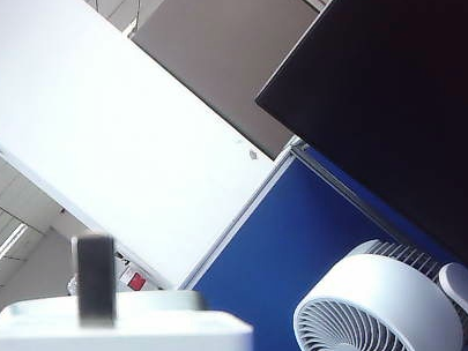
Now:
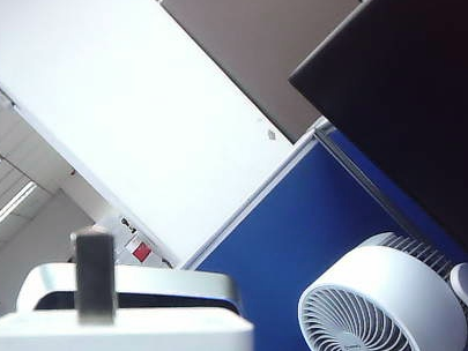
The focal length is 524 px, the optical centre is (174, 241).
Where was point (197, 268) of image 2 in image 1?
[191, 289]
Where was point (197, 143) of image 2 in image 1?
[180, 170]
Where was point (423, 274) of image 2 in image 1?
[412, 277]
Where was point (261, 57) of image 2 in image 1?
[235, 80]
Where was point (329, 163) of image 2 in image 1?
[309, 176]
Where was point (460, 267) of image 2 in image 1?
[448, 267]
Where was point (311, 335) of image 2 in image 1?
[309, 349]
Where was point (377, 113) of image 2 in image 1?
[343, 125]
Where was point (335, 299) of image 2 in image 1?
[328, 311]
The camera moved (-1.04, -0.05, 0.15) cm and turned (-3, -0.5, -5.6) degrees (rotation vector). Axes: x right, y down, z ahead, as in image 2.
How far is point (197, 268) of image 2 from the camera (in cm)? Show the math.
Match in image 1: (191, 289)
Lens distortion: small
Corrected for the turn = (191, 289) rotated by (3, 0.5, 5.6) degrees = (192, 263)
Parallax in x = 192 - 197 = -5 px, too small to triangulate
Estimated depth ~ 74.5 cm
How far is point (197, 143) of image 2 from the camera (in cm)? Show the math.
Match in image 1: (180, 170)
Lens distortion: small
Corrected for the turn = (180, 170) rotated by (3, 0.5, 5.6) degrees = (193, 143)
Parallax in x = 193 - 197 = -4 px, too small to triangulate
Estimated depth ~ 166.8 cm
